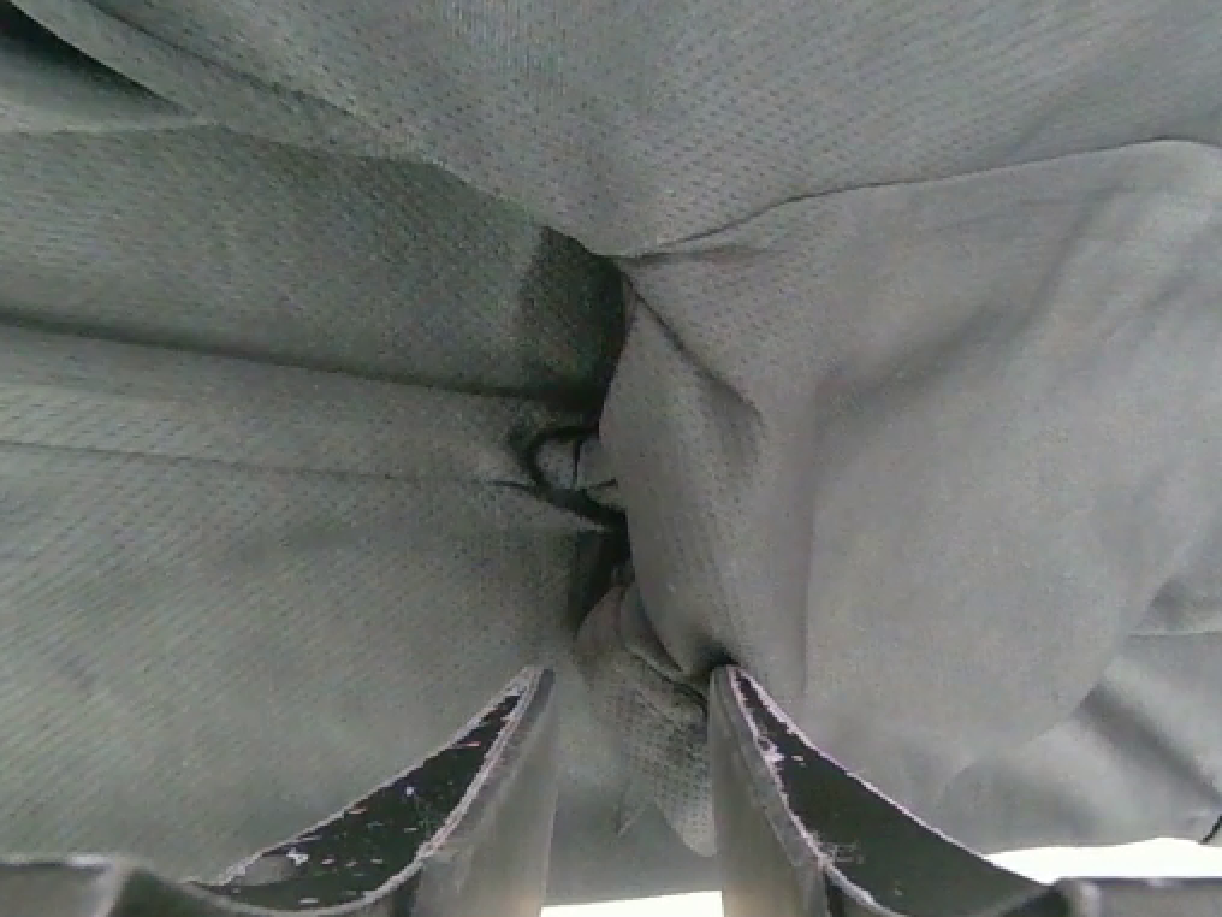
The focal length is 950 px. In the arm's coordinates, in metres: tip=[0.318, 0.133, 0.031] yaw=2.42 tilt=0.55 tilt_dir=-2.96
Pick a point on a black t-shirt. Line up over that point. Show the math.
Black t-shirt: at (246, 453)
Spot straight below the gripper: (624, 674)
Error right in the image ~ -0.050 m
Error up in the image ~ 0.040 m
Image right, in the arm's axes = (cos(yaw), sin(yaw)) = (cos(2.42), sin(2.42)) = (-0.751, 0.661)
Image up, in the arm's axes = (-sin(yaw), cos(yaw)) = (-0.661, -0.751)
Move = error right * image right + error up * image up = -0.050 * (-0.751, 0.661) + 0.040 * (-0.661, -0.751) = (0.011, -0.063) m
Goal = tip + move = (0.318, 0.133) + (0.011, -0.063) = (0.329, 0.070) m
Length of the move = sqrt(0.011**2 + (-0.063)**2) = 0.064 m
Lined up already (within 0.02 m)? 0.064 >= 0.02, so no
